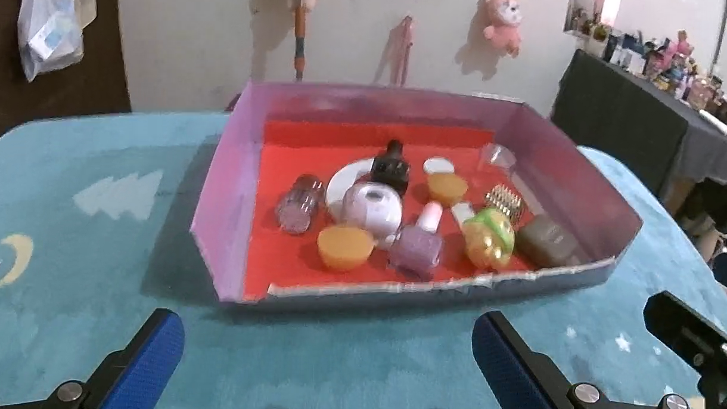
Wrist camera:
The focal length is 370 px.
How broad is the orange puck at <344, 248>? 36mm.
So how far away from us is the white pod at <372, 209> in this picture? 263mm.
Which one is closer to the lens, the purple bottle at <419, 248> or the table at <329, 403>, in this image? The table.
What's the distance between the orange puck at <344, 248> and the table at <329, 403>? 100mm.
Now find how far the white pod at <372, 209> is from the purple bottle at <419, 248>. 45mm.
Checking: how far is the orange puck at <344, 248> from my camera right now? 238mm.
